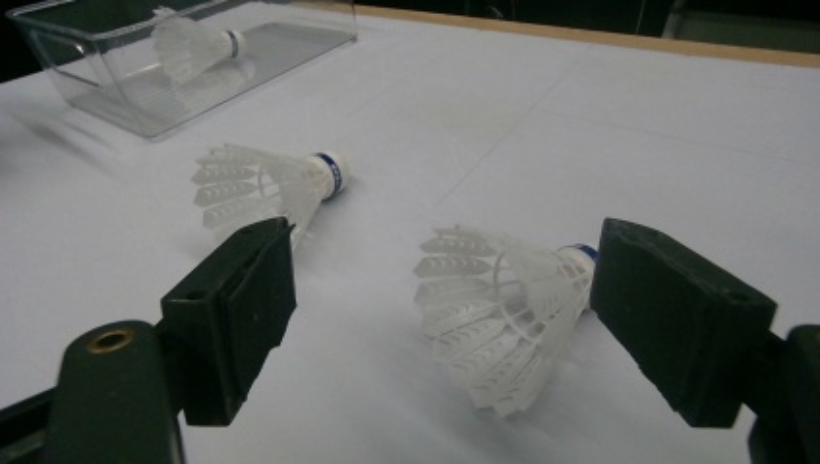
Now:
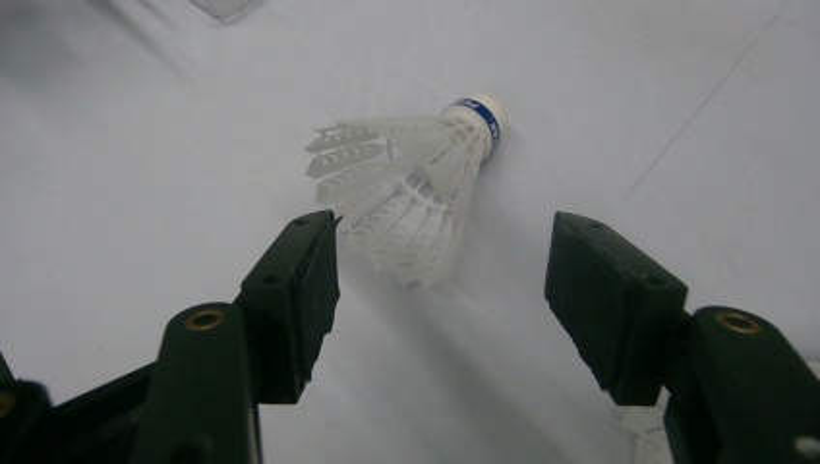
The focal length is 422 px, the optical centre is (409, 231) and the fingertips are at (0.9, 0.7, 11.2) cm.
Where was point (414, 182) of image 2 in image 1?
[281, 211]
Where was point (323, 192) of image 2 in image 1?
[209, 218]
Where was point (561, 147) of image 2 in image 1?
[391, 185]
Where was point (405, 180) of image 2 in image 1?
[274, 211]
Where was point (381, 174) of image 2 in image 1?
[255, 207]
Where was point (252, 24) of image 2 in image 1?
[174, 140]
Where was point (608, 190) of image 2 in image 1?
[423, 204]
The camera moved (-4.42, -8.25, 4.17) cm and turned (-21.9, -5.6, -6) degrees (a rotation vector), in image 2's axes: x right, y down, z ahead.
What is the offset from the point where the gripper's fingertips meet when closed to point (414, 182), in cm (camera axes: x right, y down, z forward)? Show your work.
Same point in image 1: (281, 211)
Lens distortion: small
Corrected for the turn = (281, 211) rotated by (21.9, 5.6, 6) degrees = (326, 28)
Shift in y = 28 - 182 = -154 px
Pixels from centre = 28 - 231 = -203 px
Depth = (focal length · move down - pixels from centre · move ahead) / shift = (422 · (-8.25) - (-203) · 4.17) / (-154) = (-3481.5 - (-846.51)) / (-154) = -2634.99 / (-154) = 17.1 cm
Right of the camera = (x - centre x) · depth / focal length = (414 - 409) · 17.1 / 422 = 0.2 cm
Down from the camera = (y - centre y) · depth / focal length = (182 - 231) · 17.1 / 422 = -2.0 cm
From the fingertips = (right, down, depth) - fingertips = (0.2, -2.0, 17.1) - (0.9, 0.7, 11.2) = (-0.7, -2.7, 5.9) cm
If I closed now, would that point be between the fingertips? no
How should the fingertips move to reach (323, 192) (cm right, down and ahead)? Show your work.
Same point in image 1: (209, 218)
Lens distortion: small
Corrected for the turn = (209, 218) rotated by (21.9, 5.6, 6) degrees = (252, 30)
Shift in y = 30 - 192 = -162 px
Pixels from centre = 30 - 231 = -201 px
Depth = (focal length · move down - pixels from centre · move ahead) / shift = (422 · (-8.25) - (-201) · 4.17) / (-162) = (-3481.5 - (-838.17)) / (-162) = -2643.33 / (-162) = 16.3 cm
Right of the camera = (x - centre x) · depth / focal length = (323 - 409) · 16.3 / 422 = -3.3 cm
Down from the camera = (y - centre y) · depth / focal length = (192 - 231) · 16.3 / 422 = -1.5 cm
From the fingertips = (right, down, depth) - fingertips = (-3.3, -1.5, 16.3) - (0.9, 0.7, 11.2) = (-4.2, -2.2, 5.1) cm
If I closed now, would that point be between the fingertips? no
